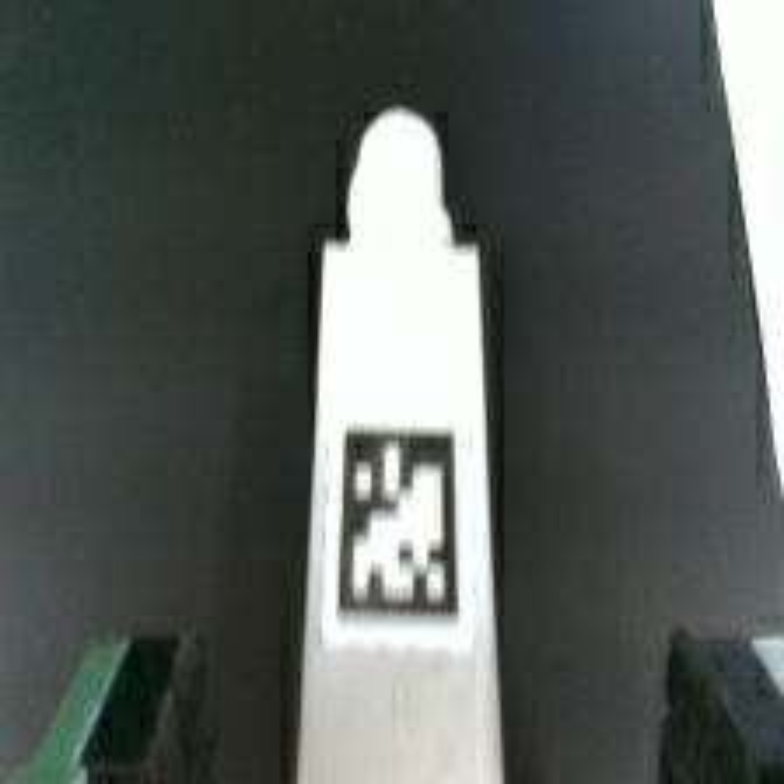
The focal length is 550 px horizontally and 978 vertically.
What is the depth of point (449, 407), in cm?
10.2
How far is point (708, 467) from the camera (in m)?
0.131
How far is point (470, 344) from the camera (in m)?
0.106
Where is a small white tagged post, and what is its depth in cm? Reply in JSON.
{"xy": [400, 656], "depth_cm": 8.9}
